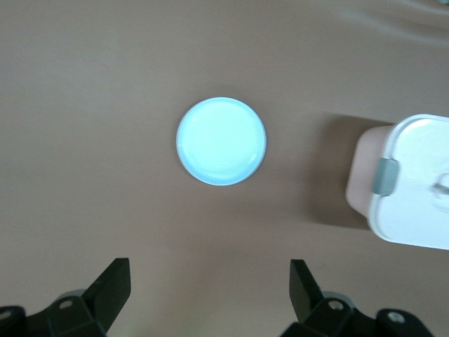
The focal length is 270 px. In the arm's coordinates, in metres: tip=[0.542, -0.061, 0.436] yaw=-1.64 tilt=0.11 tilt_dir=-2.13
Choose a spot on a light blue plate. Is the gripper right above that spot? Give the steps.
Light blue plate: pixel (220, 137)
Spot straight below the gripper: (202, 172)
Error right in the image ≈ 0.042 m
Error up in the image ≈ 0.075 m
Image right, in the arm's axes = (cos(yaw), sin(yaw)) = (cos(-1.64), sin(-1.64)) = (-0.069, -0.998)
Image up, in the arm's axes = (-sin(yaw), cos(yaw)) = (0.998, -0.069)
Move = error right * image right + error up * image up = 0.042 * (-0.069, -0.998) + 0.075 * (0.998, -0.069) = (0.072, -0.047) m
New position = tip + move = (0.542, -0.061) + (0.072, -0.047) = (0.614, -0.108) m
Length of the move = sqrt(0.072^2 + (-0.047)^2) = 0.086 m
Lined up (within 0.02 m)? 0.086 >= 0.02, so no
